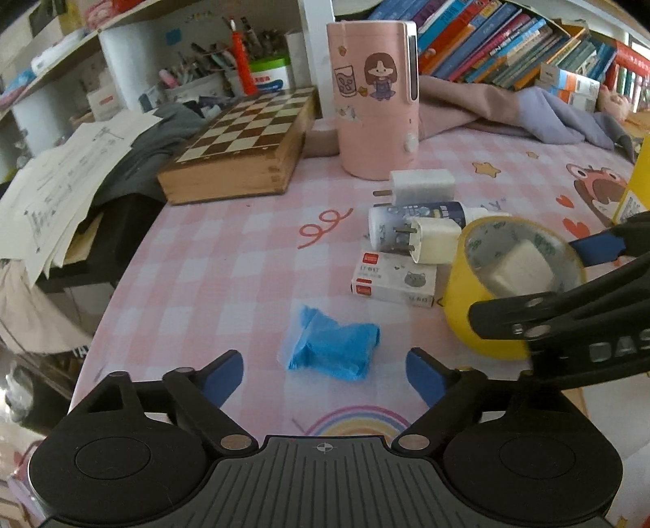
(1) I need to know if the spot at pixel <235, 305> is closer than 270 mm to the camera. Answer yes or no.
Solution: yes
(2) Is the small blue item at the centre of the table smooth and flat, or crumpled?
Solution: The small blue item is crumpled.
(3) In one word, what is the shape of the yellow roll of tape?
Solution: Ring
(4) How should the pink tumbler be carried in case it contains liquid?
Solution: Keep it upright.
